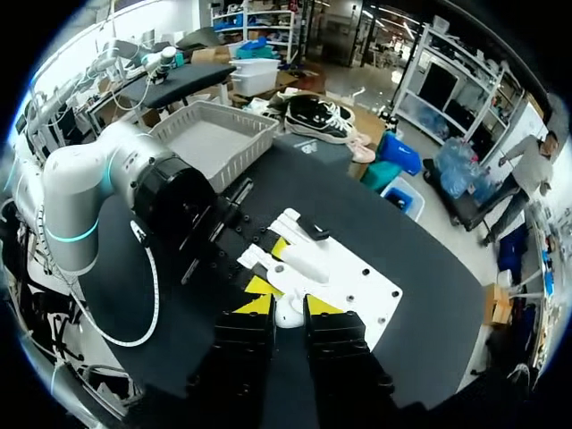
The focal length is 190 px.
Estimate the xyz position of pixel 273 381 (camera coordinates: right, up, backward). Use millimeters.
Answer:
(-27, -266, -237)

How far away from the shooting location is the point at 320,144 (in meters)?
0.695

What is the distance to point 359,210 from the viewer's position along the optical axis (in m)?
0.409

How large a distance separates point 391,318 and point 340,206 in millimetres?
266

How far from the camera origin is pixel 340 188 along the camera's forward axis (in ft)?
1.424

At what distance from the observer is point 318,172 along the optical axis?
1.485 ft

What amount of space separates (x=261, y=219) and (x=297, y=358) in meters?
0.274

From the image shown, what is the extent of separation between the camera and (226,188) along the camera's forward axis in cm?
40.9

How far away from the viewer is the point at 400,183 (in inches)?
50.28

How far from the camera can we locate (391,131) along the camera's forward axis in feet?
4.079

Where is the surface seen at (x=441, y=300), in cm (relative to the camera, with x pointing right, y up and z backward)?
(36.0, -18.2, -31.4)

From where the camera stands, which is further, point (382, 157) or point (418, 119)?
point (418, 119)

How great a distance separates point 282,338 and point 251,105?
107.0cm

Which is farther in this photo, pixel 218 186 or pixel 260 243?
pixel 218 186

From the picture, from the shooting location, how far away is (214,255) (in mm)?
175

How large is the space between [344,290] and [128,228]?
0.504 meters

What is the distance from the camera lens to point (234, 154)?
0.349 metres

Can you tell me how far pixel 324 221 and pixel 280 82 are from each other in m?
2.154

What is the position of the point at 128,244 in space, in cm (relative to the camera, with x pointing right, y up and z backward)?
(-37.5, -4.7, -31.7)

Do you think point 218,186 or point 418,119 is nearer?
point 218,186

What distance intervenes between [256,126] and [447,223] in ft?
6.312

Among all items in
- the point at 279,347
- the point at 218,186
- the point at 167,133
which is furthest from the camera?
the point at 167,133

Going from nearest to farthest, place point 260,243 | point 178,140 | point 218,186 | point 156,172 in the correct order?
point 156,172
point 260,243
point 218,186
point 178,140
